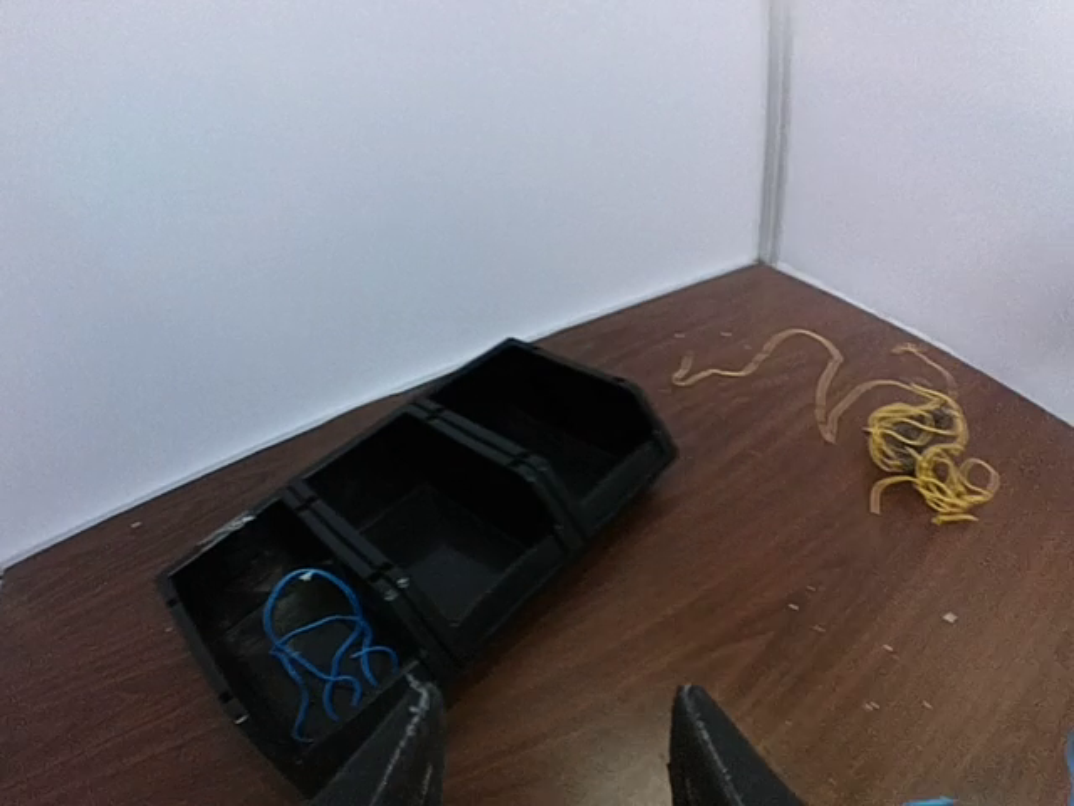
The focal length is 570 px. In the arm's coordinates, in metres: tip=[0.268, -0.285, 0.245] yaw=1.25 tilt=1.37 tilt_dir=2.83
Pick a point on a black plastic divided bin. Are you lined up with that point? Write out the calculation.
Black plastic divided bin: pixel (218, 588)
Going straight down, the gripper lands: below the image
Error right in the image ≈ -0.257 m
Error up in the image ≈ 0.163 m
Image right, in the arm's axes = (cos(yaw), sin(yaw)) = (cos(1.25), sin(1.25)) = (0.315, 0.949)
Image up, in the arm's axes = (-sin(yaw), cos(yaw)) = (-0.949, 0.315)
Move = error right * image right + error up * image up = -0.257 * (0.315, 0.949) + 0.163 * (-0.949, 0.315) = (-0.236, -0.193) m
Goal = tip + move = (0.268, -0.285) + (-0.236, -0.193) = (0.032, -0.478) m
Distance to move = sqrt((-0.236)^2 + (-0.193)^2) = 0.305 m
Lined up (within 0.02 m)? 0.305 >= 0.02, so no
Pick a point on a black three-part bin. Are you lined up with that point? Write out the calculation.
Black three-part bin: pixel (472, 494)
Going straight down, the gripper lands: below the image
Error right in the image ≈ -0.080 m
Error up in the image ≈ 0.273 m
Image right, in the arm's axes = (cos(yaw), sin(yaw)) = (cos(1.25), sin(1.25)) = (0.315, 0.949)
Image up, in the arm's axes = (-sin(yaw), cos(yaw)) = (-0.949, 0.315)
Move = error right * image right + error up * image up = -0.080 * (0.315, 0.949) + 0.273 * (-0.949, 0.315) = (-0.284, 0.010) m
Goal = tip + move = (0.268, -0.285) + (-0.284, 0.010) = (-0.016, -0.275) m
Distance to move = sqrt((-0.284)^2 + 0.010^2) = 0.284 m
Lined up (within 0.02 m)? 0.284 >= 0.02, so no
